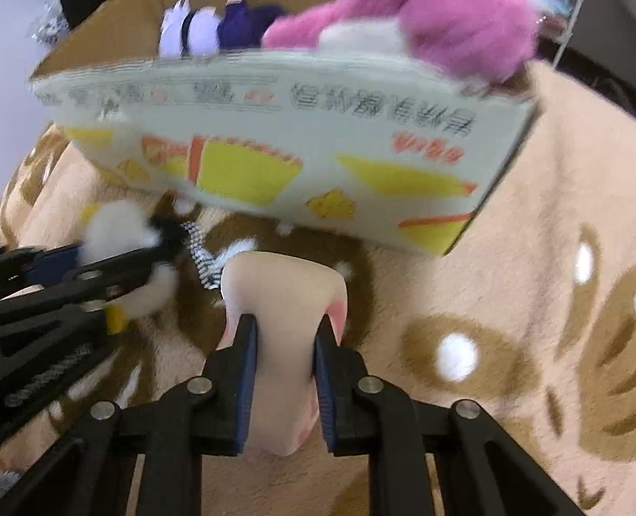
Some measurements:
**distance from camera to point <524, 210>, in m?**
0.183 m

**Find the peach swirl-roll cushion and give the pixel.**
<285, 313>

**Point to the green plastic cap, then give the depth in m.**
Not visible

